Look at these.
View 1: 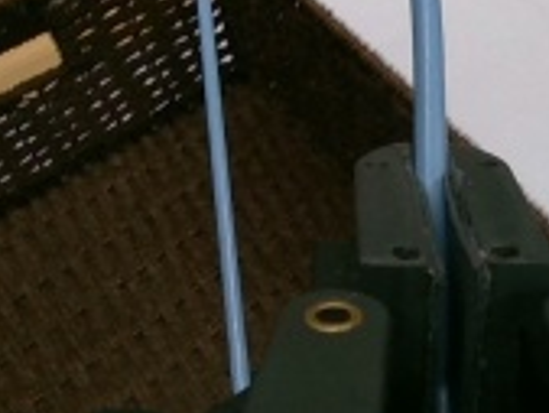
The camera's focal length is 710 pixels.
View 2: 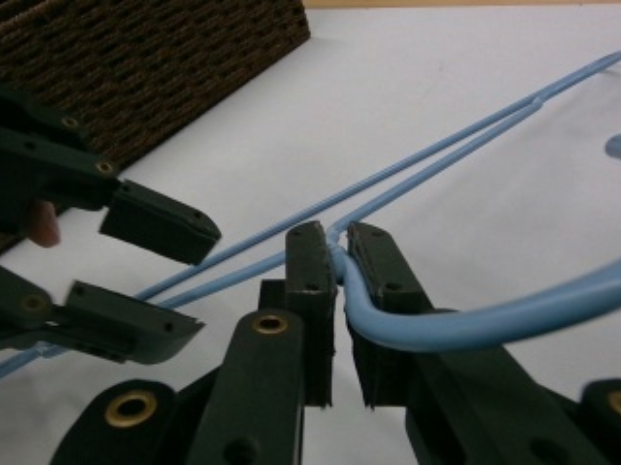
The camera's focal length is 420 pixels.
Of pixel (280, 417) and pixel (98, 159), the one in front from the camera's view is pixel (280, 417).
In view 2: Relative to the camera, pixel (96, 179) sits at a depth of 143mm.
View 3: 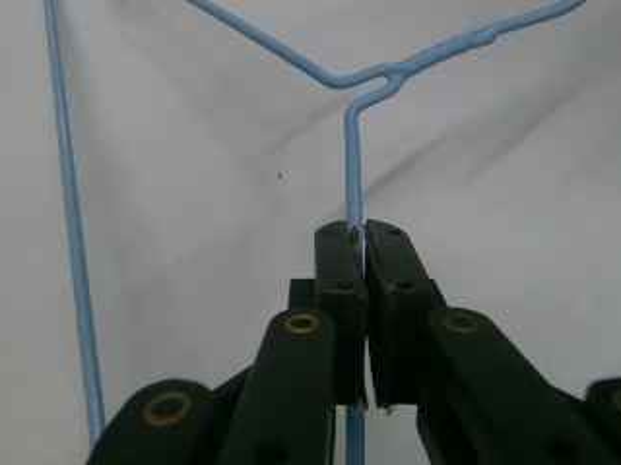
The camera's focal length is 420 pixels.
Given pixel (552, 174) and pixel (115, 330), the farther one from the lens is pixel (552, 174).
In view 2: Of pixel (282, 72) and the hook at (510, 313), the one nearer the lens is the hook at (510, 313).
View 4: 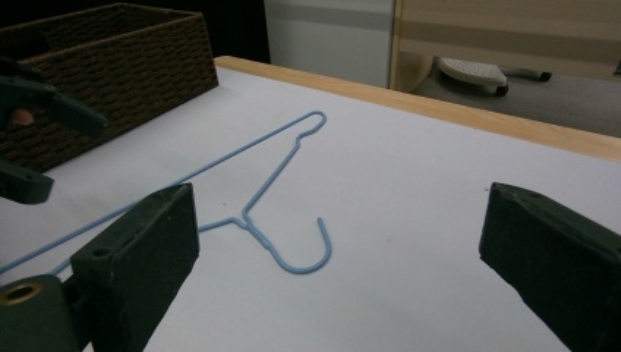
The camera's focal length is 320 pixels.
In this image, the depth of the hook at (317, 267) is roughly 258mm.
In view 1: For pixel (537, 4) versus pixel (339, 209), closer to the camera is pixel (339, 209).
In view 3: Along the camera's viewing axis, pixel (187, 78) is 193mm out.
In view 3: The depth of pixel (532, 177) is 175mm.
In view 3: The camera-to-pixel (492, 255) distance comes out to 162mm.
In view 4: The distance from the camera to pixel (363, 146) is 389mm.
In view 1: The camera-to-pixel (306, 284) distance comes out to 351mm.
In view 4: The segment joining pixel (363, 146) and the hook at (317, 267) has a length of 181mm.
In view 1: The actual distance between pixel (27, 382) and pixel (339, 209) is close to 170mm.
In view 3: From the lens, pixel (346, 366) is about 75mm away.
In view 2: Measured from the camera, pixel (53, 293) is 251mm away.
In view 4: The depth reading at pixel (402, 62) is 1512mm.
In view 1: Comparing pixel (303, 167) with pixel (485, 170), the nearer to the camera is pixel (485, 170).
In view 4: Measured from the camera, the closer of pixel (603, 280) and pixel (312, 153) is pixel (603, 280).
